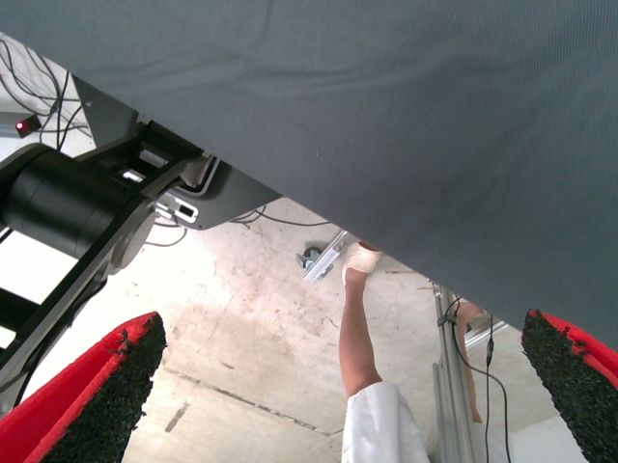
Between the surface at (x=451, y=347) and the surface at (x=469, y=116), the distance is 0.934 m.
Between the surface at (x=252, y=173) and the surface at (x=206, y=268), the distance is 1.522 m.
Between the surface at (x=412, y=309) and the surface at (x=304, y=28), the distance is 1.578 m.
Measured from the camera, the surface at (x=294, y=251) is 1.531 m away.
